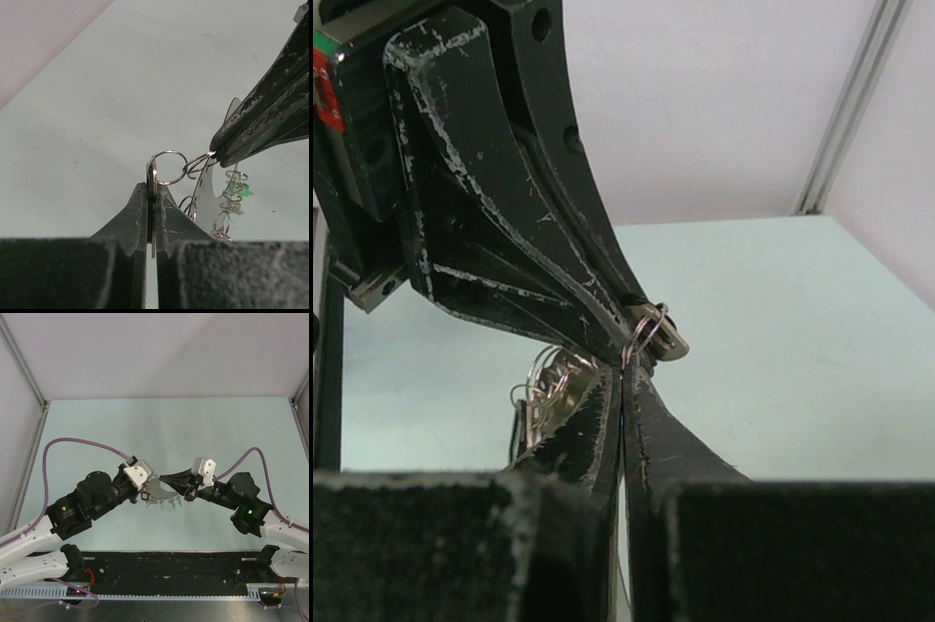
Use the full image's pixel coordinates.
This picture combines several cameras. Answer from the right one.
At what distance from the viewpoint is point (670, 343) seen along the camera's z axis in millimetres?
177

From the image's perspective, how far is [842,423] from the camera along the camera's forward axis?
1.801ft

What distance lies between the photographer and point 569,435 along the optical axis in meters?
0.094

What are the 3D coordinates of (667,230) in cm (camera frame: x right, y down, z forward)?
(6.0, -11.2, 77.4)

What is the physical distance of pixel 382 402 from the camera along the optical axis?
48.6 centimetres

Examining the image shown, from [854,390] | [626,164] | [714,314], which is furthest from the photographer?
[626,164]

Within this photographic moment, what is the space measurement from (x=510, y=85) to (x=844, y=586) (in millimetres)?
138

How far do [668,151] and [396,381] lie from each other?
49.1 cm

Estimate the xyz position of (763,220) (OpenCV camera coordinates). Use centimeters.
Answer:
(20.9, -13.5, 83.7)

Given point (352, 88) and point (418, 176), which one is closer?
point (352, 88)

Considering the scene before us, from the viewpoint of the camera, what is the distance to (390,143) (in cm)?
13.5

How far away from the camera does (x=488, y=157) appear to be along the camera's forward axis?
13.8cm

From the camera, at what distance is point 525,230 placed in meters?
0.152

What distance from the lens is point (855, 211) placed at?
0.846 m

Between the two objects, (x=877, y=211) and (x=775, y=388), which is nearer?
(x=775, y=388)

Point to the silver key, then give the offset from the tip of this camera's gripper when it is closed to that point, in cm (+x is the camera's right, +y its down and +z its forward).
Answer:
(665,335), offset (1.4, -1.0, 2.7)

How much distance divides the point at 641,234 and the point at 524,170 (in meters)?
0.612

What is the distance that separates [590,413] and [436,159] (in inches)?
3.17
